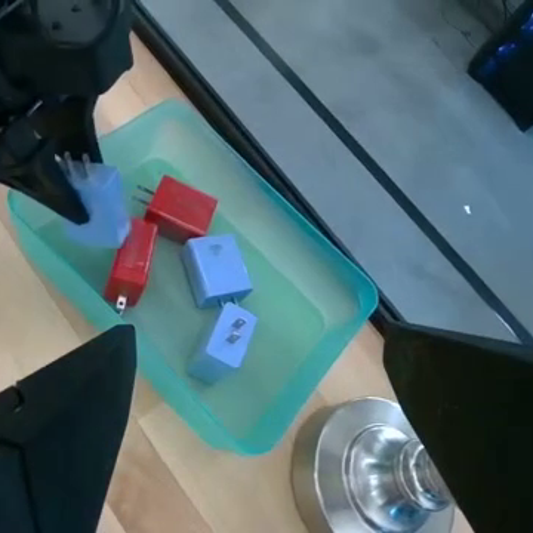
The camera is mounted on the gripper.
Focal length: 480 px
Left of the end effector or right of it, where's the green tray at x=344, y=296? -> Right.
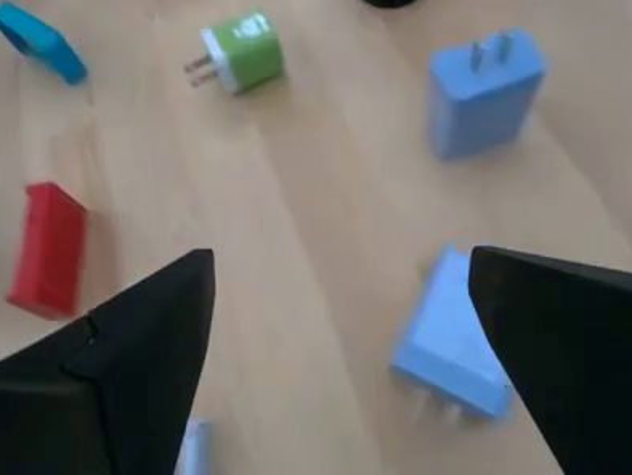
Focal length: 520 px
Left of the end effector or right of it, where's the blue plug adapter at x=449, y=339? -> Right.
